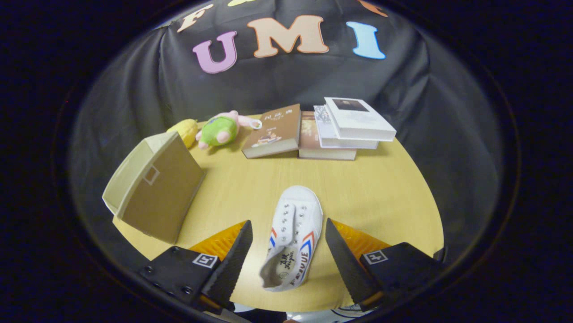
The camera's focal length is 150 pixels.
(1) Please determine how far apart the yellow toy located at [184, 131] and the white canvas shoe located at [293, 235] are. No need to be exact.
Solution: 567 mm
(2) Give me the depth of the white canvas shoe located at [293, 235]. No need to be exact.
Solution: 207 mm
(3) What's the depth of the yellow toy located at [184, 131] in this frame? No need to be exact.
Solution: 455 mm
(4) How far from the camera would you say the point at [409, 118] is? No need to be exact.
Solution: 573 mm
